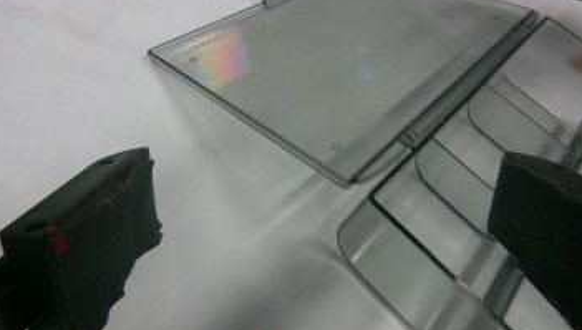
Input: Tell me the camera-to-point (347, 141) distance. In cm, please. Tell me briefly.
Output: The depth is 18 cm.
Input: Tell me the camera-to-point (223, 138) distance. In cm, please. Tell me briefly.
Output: The depth is 16 cm.
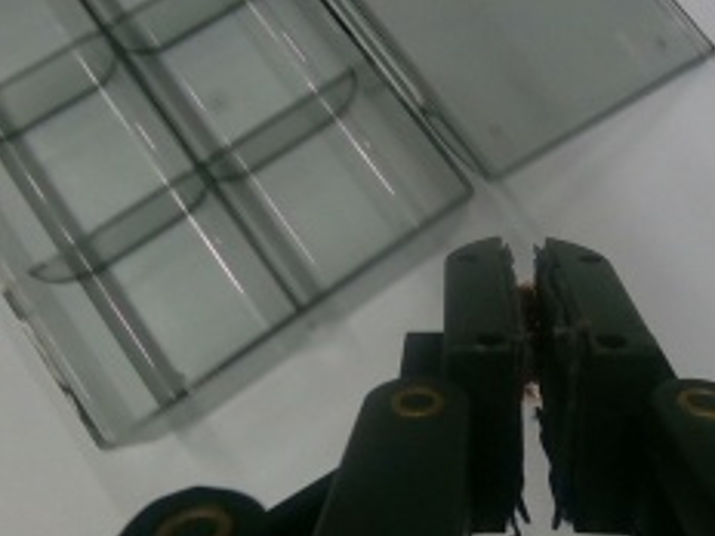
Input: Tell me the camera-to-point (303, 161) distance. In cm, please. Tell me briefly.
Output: The depth is 24 cm.
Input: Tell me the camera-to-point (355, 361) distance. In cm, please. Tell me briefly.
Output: The depth is 23 cm.
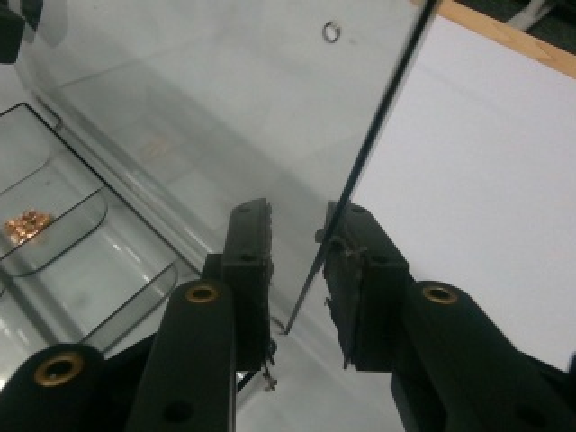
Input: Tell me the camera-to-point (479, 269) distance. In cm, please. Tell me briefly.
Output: The depth is 22 cm.
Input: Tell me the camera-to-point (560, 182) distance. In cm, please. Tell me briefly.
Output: The depth is 25 cm.
